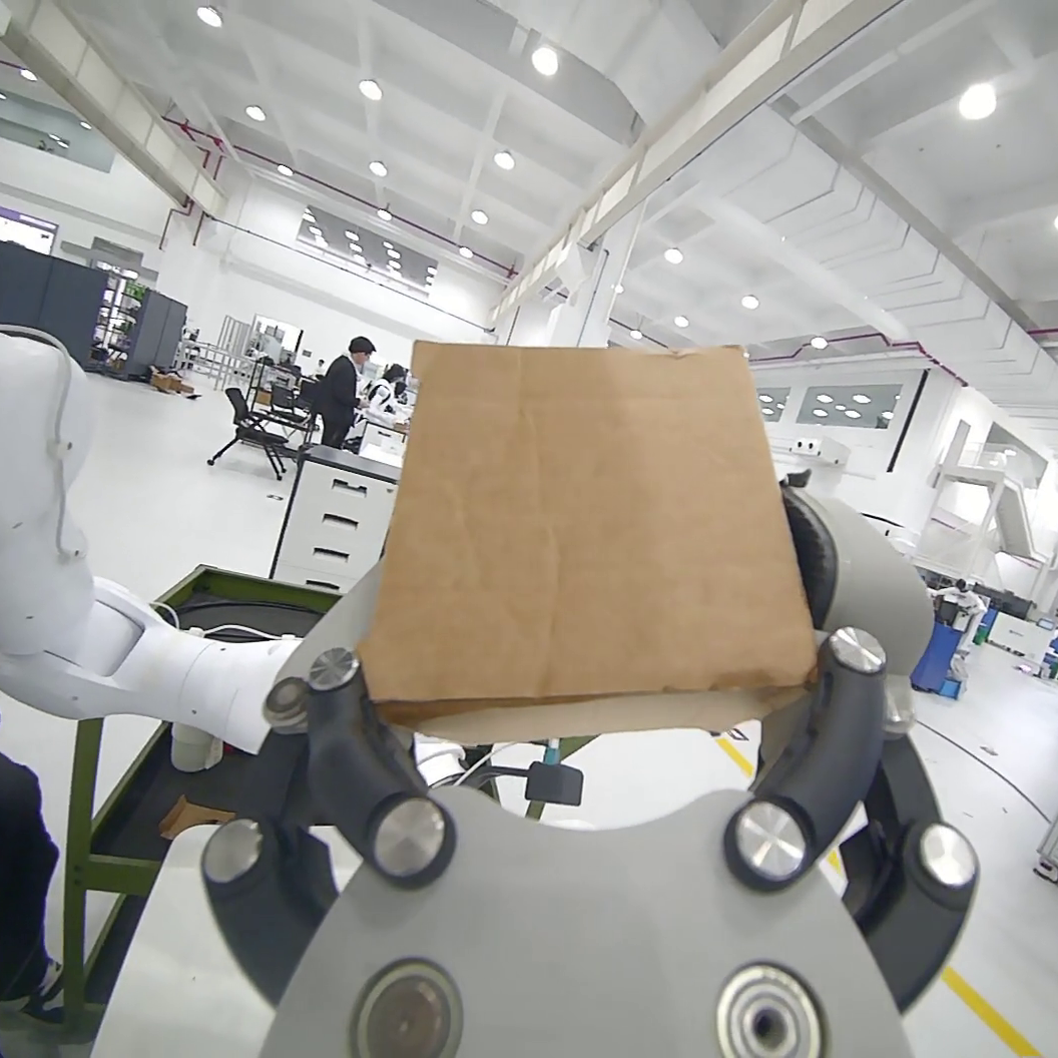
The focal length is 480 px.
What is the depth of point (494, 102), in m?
4.311
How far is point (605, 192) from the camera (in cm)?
496.9
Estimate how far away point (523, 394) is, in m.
0.106
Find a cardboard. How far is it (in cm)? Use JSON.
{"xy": [590, 563], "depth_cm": 8.8}
